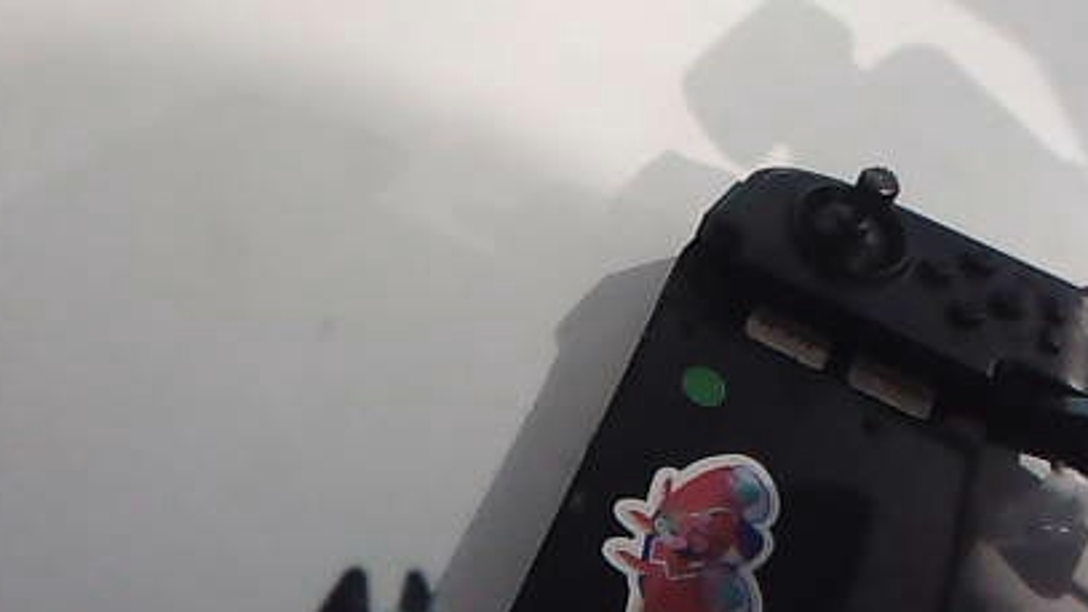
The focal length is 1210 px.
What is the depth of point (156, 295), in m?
0.287
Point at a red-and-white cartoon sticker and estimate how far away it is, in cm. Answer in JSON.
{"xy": [696, 541], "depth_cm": 25.4}
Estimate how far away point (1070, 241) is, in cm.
38.8
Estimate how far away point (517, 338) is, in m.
0.307
